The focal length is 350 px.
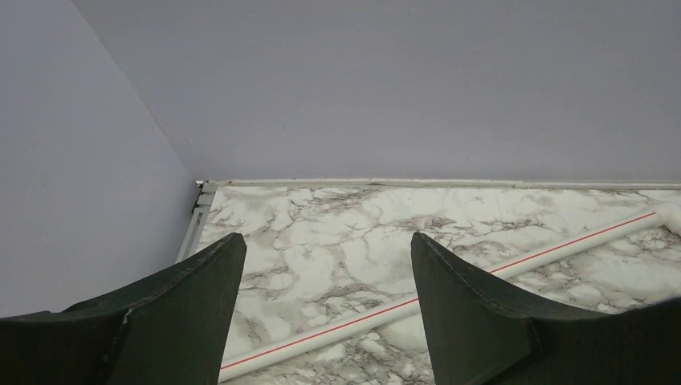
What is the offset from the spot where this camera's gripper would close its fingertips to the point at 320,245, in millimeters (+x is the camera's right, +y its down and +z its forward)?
(-32, 62, 425)

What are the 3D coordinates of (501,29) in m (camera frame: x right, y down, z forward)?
(0.185, -0.196, 0.403)

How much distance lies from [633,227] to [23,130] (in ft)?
2.701

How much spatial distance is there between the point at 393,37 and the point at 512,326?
424 millimetres

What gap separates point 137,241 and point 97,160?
14.1cm

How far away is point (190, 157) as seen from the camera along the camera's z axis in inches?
25.28

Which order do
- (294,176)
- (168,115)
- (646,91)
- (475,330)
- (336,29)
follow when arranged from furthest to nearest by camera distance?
(294,176) → (168,115) → (646,91) → (336,29) → (475,330)

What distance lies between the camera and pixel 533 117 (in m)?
0.507

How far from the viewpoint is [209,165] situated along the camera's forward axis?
659 millimetres

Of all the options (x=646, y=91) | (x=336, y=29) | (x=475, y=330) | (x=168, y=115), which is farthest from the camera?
(x=168, y=115)

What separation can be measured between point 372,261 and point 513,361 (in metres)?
0.494

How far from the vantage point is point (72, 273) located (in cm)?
42.1

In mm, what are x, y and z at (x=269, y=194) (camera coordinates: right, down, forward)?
(-138, -3, 647)

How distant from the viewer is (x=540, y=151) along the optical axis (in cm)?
56.4

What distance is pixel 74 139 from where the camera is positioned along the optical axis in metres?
0.419

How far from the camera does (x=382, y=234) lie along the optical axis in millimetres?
578

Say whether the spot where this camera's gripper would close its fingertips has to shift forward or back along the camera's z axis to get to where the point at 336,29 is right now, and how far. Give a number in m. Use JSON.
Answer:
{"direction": "forward", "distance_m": 0.271}

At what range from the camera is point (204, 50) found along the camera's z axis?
458 mm

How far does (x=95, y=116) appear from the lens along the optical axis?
0.449m

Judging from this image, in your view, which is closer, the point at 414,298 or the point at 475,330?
the point at 475,330

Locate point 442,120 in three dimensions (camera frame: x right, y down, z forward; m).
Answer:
(0.151, -0.115, 0.526)

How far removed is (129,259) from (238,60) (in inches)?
13.22

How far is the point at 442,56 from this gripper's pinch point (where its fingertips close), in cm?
37.5

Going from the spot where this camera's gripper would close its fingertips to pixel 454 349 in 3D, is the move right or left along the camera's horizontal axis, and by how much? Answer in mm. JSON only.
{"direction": "right", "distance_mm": 37}

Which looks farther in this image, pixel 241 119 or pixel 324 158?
pixel 324 158

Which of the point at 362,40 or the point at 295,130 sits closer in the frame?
the point at 362,40

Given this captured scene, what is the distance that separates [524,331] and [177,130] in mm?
628
